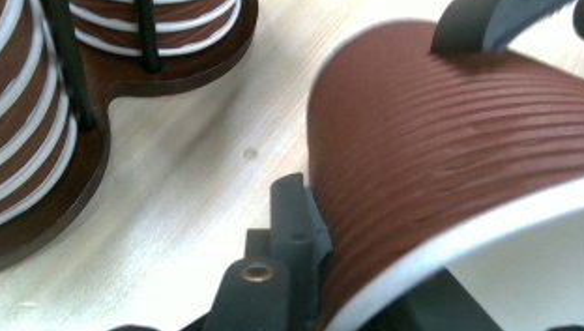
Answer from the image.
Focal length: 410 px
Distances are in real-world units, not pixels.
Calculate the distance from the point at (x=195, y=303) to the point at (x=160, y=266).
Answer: 19mm
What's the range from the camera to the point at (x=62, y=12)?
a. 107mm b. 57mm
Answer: a.
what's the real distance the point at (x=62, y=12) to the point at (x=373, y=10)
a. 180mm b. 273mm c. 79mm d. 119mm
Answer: a.
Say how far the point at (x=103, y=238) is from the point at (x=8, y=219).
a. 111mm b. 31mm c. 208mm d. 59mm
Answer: b.
